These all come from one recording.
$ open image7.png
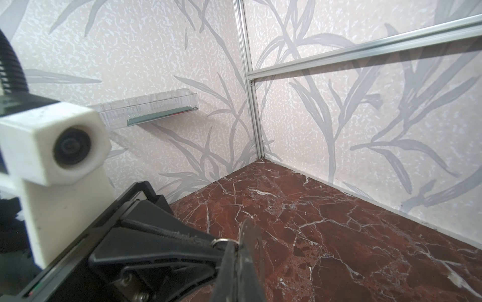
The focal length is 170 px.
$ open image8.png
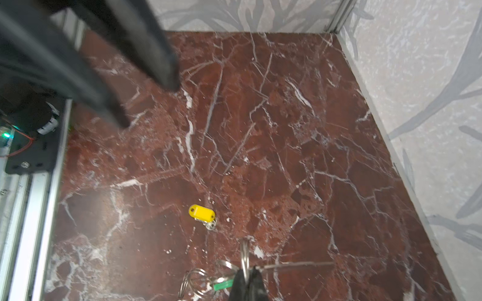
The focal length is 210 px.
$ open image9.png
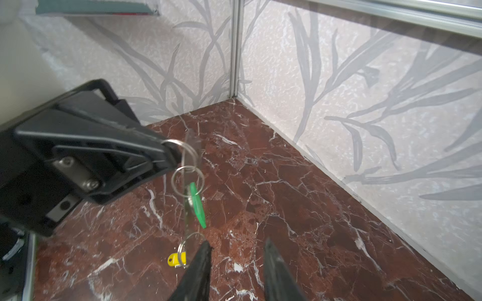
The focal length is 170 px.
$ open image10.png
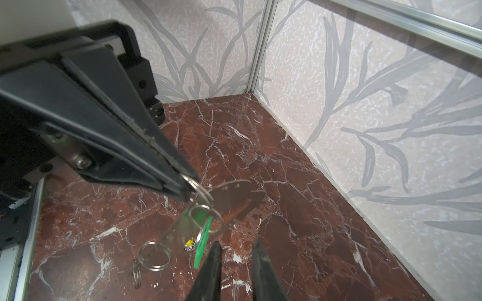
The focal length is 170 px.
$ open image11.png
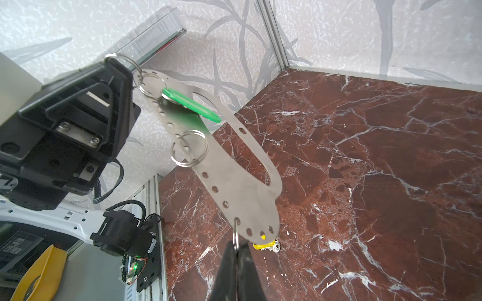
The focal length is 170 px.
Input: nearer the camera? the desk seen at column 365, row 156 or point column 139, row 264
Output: desk seen at column 365, row 156
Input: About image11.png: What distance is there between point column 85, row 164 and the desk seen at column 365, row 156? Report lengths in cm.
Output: 43.7
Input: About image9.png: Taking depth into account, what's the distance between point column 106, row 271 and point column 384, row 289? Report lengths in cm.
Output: 56.7
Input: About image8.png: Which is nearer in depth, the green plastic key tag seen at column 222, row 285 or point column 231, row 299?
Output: point column 231, row 299
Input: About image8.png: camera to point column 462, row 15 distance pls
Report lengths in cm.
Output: 38.7
